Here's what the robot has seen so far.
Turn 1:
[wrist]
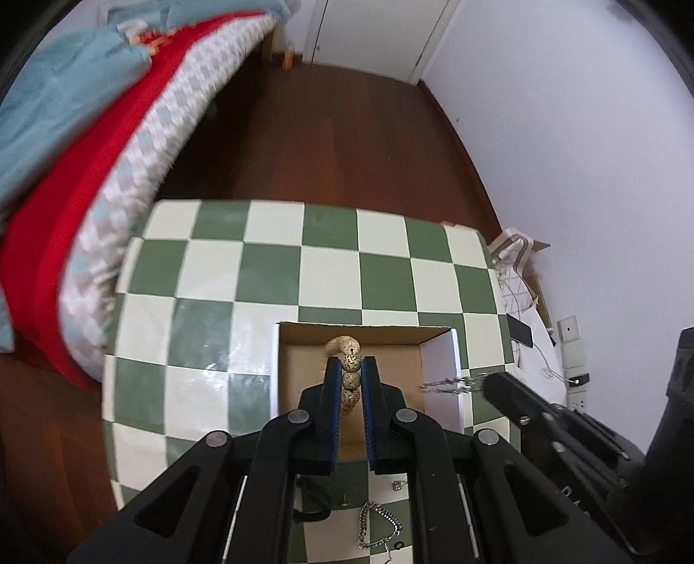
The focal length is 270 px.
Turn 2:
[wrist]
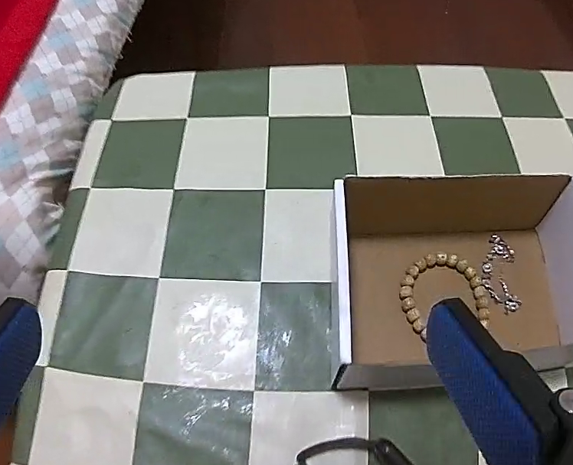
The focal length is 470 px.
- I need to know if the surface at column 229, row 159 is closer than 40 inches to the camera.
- Yes
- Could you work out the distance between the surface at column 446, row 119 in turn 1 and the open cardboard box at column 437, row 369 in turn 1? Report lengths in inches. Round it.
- Approximately 67 inches
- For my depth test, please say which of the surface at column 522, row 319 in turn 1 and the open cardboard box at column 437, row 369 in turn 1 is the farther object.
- The surface at column 522, row 319 in turn 1
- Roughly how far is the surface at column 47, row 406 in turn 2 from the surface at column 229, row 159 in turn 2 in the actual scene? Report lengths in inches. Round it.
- Approximately 10 inches
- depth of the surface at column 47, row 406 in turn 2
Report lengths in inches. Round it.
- Approximately 11 inches
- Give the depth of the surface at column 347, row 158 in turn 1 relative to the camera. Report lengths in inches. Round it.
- Approximately 42 inches
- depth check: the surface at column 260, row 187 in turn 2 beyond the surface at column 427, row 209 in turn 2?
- Yes
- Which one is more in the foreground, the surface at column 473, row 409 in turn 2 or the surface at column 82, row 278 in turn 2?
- The surface at column 473, row 409 in turn 2
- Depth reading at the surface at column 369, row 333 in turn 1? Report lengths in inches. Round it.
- Approximately 10 inches
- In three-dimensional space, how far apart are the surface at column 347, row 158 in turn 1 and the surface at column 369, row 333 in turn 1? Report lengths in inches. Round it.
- Approximately 40 inches
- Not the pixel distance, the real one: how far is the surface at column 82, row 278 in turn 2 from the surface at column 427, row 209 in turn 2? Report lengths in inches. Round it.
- Approximately 10 inches
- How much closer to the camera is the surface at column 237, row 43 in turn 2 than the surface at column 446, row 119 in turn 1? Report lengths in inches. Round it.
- 9 inches
